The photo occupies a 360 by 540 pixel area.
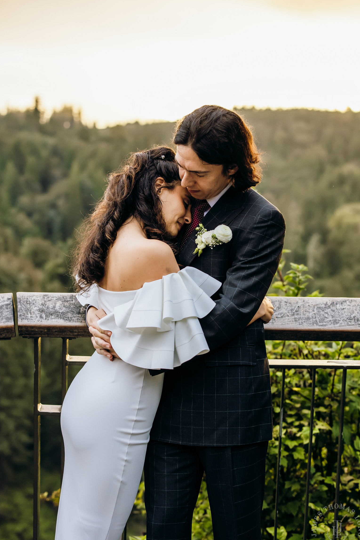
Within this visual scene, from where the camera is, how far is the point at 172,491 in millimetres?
1478

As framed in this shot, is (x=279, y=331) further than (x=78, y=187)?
No

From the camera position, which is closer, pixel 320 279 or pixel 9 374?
pixel 320 279

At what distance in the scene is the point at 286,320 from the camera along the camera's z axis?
164 centimetres

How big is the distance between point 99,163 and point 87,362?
61.0 ft

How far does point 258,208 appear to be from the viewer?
4.85 ft

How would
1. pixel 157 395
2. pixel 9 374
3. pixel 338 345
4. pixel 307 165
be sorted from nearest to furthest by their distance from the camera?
pixel 157 395 → pixel 338 345 → pixel 307 165 → pixel 9 374

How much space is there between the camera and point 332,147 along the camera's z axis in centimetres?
1196

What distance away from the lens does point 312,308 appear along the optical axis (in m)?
1.65

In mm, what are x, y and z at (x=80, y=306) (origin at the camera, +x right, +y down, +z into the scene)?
(-370, 136, 1570)

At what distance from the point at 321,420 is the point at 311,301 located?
3.54ft

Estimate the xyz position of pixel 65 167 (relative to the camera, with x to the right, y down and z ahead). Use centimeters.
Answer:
(-550, -493, 2031)

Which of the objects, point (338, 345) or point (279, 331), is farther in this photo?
point (338, 345)

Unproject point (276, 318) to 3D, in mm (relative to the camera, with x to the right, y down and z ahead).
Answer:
(372, 188, 1640)

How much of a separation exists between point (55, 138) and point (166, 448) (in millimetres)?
20665

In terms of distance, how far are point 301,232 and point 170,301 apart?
12.6m

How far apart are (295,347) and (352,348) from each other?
1.08ft

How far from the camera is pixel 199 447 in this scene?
150cm

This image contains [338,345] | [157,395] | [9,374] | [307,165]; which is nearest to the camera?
[157,395]

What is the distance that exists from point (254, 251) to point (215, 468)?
760mm

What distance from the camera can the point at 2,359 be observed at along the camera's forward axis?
17.3m

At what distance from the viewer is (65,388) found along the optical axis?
1.71 metres

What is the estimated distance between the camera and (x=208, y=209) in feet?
5.22
